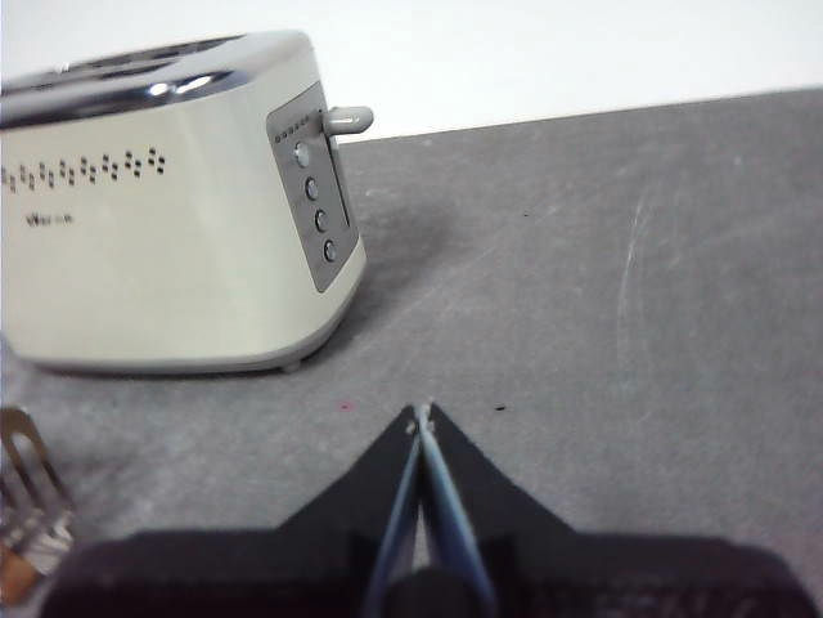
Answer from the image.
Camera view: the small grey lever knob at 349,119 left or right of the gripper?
Left for the small grey lever knob at 349,119.

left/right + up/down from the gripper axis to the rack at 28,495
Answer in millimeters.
It's 214 millimeters to the left and 137 millimeters down in the gripper's frame.

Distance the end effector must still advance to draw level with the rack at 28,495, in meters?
Around 0.15 meters to go.

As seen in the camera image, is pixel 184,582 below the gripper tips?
Yes.

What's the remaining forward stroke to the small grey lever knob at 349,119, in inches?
Close to 10 inches.

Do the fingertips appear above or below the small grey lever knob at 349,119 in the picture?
In the picture, the fingertips are below the small grey lever knob at 349,119.

